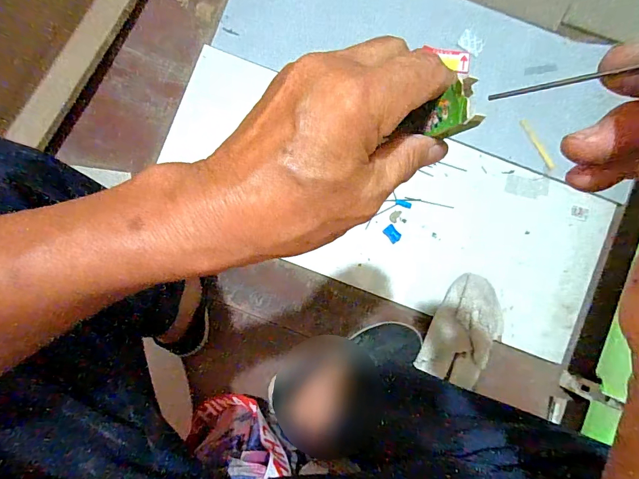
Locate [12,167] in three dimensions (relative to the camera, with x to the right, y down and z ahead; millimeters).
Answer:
(-516, -120, 603)

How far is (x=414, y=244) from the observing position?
0.680m

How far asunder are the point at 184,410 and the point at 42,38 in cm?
63.4

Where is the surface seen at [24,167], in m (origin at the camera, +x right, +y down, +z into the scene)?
(-0.511, -0.125, 0.622)

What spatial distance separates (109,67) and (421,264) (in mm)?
655

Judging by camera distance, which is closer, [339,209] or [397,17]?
[339,209]

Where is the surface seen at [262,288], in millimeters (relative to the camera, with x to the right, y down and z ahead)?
(-100, 87, 658)

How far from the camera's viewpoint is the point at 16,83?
0.558 m

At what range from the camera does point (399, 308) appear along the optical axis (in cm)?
65.0

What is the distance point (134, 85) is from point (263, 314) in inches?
18.56

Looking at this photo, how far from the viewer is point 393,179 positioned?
0.575 feet

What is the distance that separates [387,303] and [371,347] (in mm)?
79

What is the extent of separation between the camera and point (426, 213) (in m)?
0.681

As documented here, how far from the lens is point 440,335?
636 mm

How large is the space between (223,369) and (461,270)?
1.474 feet

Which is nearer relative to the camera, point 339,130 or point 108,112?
point 339,130

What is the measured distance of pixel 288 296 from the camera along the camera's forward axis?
664 mm

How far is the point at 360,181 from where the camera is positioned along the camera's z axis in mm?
155

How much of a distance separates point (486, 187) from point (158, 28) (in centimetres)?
65.0

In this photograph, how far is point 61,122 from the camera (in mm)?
619
